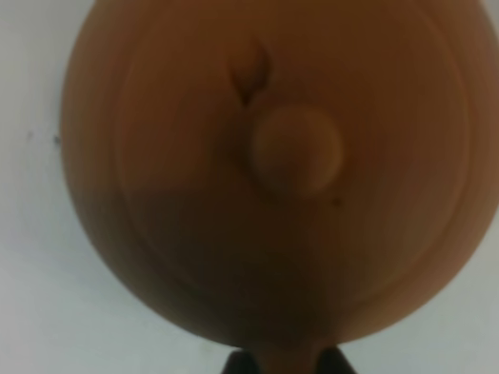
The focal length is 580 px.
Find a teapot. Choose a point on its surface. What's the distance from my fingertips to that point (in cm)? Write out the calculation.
Where the fingertips would meet: at (273, 373), depth ≈ 12.0 cm
Teapot: at (278, 171), depth ≈ 14.9 cm
Forward = object depth - fingertip depth = 14.9 - 12.0 = 2.9 cm
Right of the fingertips ≈ 0.2 cm
Down from the fingertips ≈ -4.5 cm
Distance = √(forward² + right² + down²) = √(2.9² + 0.2² + (-4.5)²) = 5.4 cm
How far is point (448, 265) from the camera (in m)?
0.165
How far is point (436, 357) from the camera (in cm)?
17.4
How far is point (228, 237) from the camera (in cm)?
15.1
